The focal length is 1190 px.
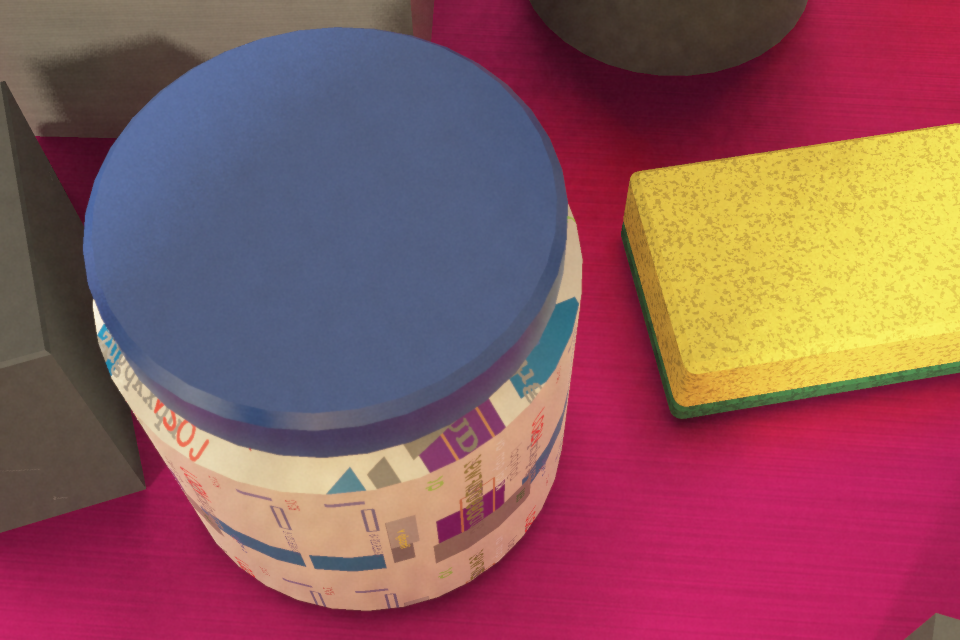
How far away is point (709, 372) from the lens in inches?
10.41

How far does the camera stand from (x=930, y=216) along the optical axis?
11.09 inches

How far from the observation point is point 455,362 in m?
0.186

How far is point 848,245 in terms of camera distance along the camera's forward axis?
10.94 inches

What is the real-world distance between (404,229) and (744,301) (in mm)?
103

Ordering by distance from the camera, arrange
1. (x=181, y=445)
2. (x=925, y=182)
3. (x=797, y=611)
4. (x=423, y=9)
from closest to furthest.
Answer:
(x=181, y=445), (x=797, y=611), (x=925, y=182), (x=423, y=9)

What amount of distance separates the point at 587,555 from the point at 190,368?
119 millimetres

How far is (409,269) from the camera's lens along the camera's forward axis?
194mm

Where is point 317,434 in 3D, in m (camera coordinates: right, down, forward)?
(-0.025, 0.018, 0.184)

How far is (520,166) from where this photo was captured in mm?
204

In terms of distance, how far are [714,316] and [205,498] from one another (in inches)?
4.71

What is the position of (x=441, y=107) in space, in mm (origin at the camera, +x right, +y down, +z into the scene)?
(-7, -38, 211)

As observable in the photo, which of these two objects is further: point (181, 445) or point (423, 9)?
point (423, 9)

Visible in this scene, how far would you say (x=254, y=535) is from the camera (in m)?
0.226

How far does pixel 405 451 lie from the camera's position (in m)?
0.196

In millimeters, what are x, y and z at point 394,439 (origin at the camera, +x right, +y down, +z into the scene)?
(-14, 19, 191)

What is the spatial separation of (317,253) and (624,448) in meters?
0.114

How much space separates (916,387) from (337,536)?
0.154 m

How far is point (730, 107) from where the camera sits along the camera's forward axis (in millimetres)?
333

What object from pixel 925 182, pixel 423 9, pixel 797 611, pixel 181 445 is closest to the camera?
pixel 181 445

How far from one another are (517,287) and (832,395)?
12.7 cm

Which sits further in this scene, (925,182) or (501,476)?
(925,182)
